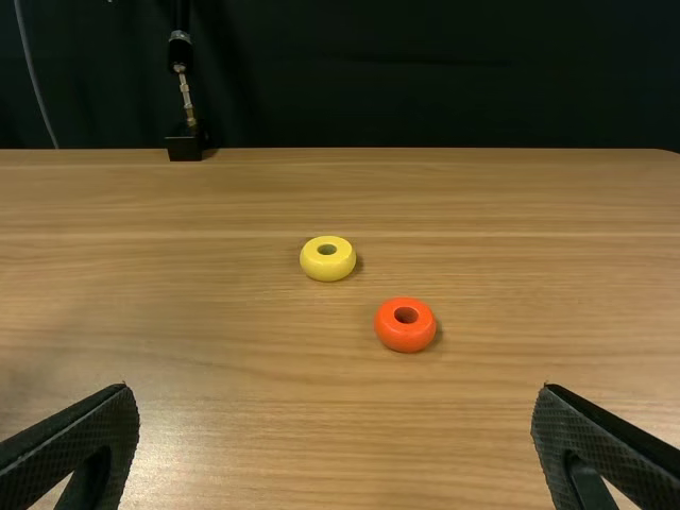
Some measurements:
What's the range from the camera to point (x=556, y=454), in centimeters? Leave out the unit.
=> 8
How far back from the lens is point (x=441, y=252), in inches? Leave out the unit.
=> 15
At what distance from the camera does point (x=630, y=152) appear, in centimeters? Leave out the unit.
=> 58
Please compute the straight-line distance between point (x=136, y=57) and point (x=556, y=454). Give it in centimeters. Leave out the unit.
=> 77
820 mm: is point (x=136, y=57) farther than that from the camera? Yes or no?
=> no
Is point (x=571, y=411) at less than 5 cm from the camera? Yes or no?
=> no
